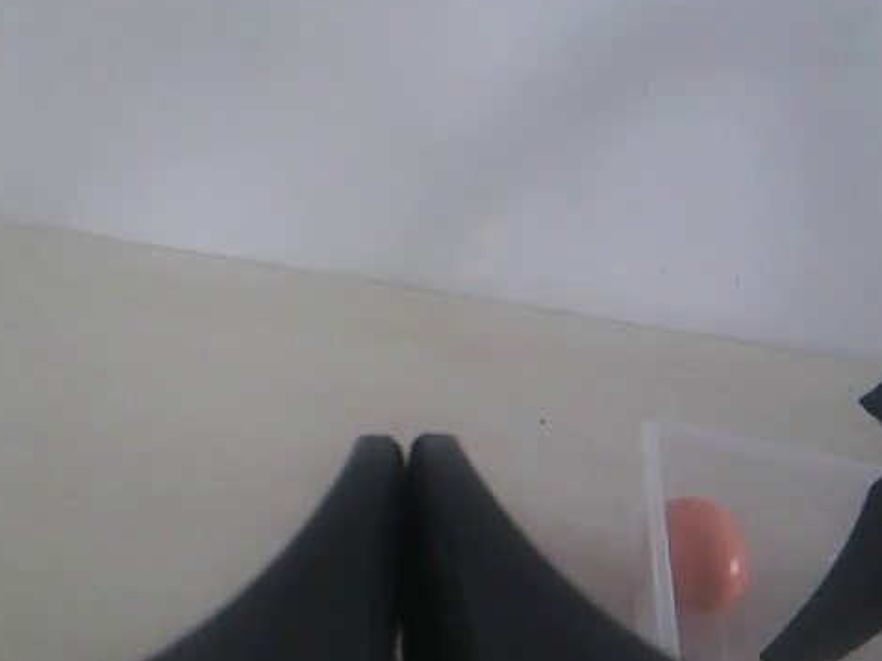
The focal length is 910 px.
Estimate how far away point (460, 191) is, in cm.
68.4
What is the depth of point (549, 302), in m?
0.710
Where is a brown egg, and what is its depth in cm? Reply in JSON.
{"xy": [708, 550], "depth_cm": 39.1}
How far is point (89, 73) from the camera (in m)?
0.695
